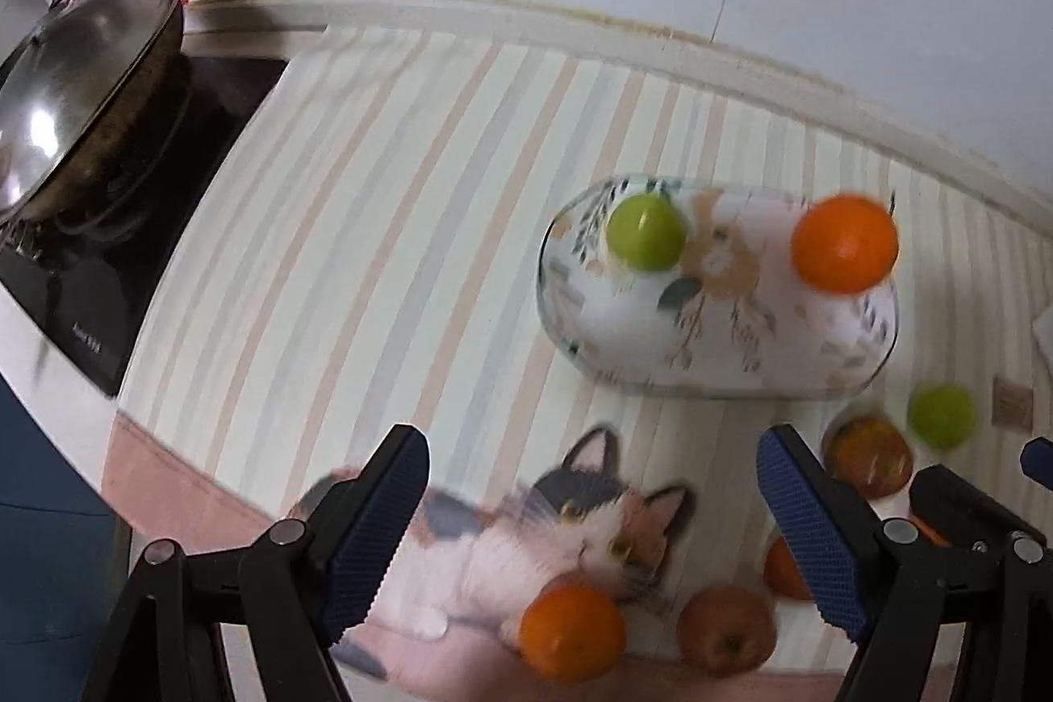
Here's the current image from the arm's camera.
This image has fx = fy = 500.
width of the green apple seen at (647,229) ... 5.2 centimetres.
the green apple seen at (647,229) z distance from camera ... 31.1 centimetres.
